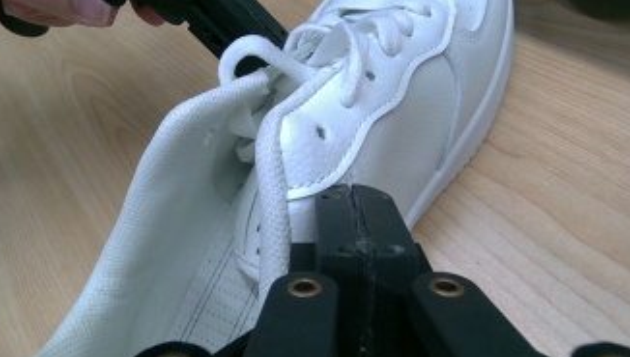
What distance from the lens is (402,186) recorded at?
6.32 inches

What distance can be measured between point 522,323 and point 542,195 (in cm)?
5.6

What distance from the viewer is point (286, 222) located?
0.372ft

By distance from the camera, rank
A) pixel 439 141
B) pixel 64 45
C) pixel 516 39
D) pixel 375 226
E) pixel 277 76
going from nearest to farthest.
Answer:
pixel 375 226, pixel 277 76, pixel 439 141, pixel 516 39, pixel 64 45

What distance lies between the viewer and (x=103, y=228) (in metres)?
0.241

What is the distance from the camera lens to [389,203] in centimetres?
10.7

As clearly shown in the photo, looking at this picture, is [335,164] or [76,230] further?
[76,230]

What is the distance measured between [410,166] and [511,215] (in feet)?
0.178

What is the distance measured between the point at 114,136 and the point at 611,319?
28.5 cm

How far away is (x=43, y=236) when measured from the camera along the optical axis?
0.251 meters

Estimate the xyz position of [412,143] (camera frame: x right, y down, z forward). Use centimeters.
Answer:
(3.6, -1.3, 15.6)

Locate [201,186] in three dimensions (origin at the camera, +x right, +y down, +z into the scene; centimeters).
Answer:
(-3.7, 0.3, 13.8)

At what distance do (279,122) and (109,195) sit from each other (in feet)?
0.570

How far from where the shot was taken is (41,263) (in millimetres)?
241

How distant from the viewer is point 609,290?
15.3 centimetres

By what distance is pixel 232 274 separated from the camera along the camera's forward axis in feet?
0.499

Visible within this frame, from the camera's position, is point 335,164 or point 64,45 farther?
point 64,45

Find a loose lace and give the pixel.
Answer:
(269,207)
